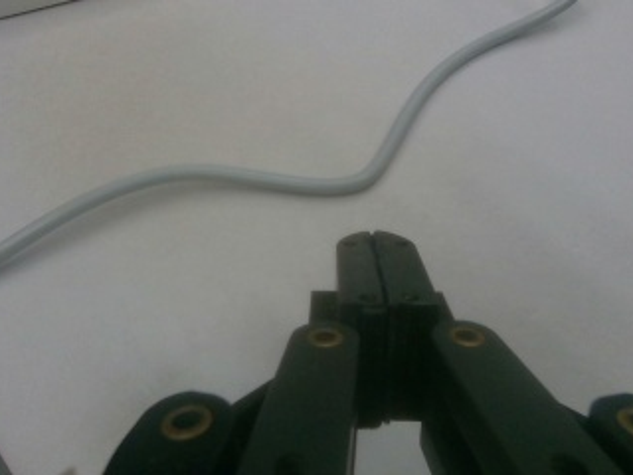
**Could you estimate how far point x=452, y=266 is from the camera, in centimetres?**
17.3 centimetres

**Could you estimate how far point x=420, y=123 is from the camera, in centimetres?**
20.5 centimetres

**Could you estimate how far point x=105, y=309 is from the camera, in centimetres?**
17.4 centimetres

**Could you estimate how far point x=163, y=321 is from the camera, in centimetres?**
17.1 centimetres

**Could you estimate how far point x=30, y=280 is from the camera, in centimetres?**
18.2 centimetres

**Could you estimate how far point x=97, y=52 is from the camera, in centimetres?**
24.0 centimetres

